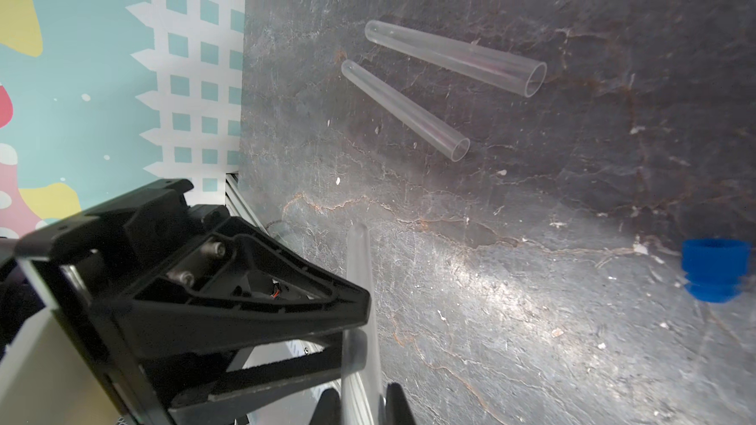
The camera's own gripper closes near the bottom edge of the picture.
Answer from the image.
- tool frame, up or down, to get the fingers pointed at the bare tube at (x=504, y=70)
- Up
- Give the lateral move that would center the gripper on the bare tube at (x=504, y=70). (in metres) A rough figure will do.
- Right: 0.08 m
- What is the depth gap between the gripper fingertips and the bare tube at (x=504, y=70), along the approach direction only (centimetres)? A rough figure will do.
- 12 cm
